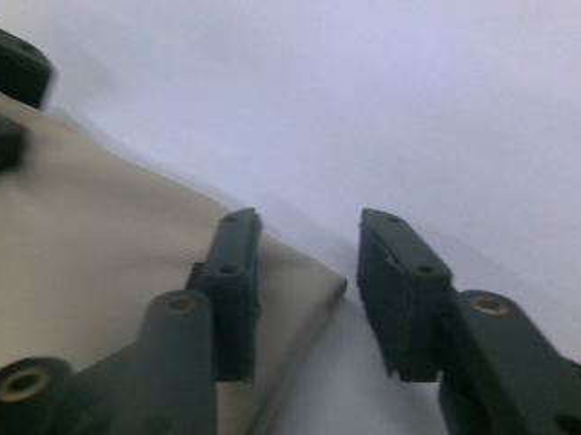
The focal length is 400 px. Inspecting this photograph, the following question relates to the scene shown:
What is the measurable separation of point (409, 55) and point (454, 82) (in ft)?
0.067

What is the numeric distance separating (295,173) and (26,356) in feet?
0.299

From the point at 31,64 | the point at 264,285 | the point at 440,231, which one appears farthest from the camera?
the point at 31,64

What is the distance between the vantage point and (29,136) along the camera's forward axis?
0.413ft

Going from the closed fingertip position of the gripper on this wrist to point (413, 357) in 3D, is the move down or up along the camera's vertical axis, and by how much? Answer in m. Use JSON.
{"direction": "down", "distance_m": 0.019}

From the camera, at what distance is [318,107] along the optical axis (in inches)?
5.61

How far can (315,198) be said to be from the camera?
0.411ft

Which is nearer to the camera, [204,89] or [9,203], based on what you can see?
[9,203]

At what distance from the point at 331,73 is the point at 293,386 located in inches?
4.43

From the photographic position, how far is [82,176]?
0.116 meters

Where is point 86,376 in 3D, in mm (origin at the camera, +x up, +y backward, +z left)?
(-24, -57, 30)

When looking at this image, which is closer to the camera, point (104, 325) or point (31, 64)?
point (104, 325)

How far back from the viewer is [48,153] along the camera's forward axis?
0.120 m

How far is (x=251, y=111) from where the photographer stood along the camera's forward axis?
0.478 feet

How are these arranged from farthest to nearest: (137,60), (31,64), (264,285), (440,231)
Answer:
1. (137,60)
2. (31,64)
3. (440,231)
4. (264,285)

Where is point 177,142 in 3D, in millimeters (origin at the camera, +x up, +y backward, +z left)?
(28, -143, 42)

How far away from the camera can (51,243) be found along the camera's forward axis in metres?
0.108

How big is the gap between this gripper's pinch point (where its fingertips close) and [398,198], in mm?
32

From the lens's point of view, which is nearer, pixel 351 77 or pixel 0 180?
pixel 0 180

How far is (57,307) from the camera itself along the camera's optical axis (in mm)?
100

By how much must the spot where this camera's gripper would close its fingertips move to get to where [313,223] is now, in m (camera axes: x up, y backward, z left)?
(0.004, -0.009, -0.003)

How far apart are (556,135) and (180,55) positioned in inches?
5.58

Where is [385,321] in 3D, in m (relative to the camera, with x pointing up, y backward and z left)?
(-0.021, -0.079, -0.019)

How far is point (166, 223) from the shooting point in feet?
0.356

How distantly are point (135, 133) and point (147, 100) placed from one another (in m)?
0.016

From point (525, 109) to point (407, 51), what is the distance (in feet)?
0.152

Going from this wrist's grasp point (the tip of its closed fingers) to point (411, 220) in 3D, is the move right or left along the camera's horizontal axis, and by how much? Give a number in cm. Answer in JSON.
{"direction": "right", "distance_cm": 3.1}
